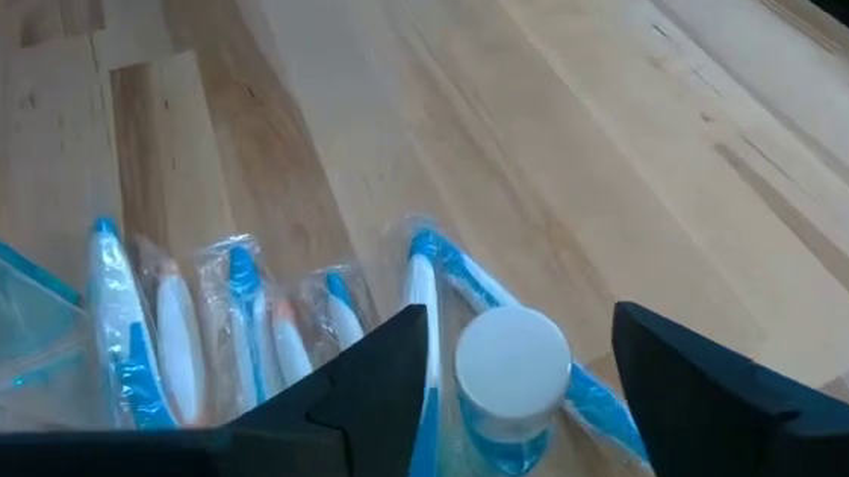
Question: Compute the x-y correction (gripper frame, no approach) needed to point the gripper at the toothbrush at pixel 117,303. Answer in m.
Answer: Move the gripper 0.136 metres to the left and 0.025 metres down.

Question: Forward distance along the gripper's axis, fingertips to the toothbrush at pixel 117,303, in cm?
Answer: Roughly 5.2 centimetres ahead of the tips.

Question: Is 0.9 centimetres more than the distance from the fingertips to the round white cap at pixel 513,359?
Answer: no

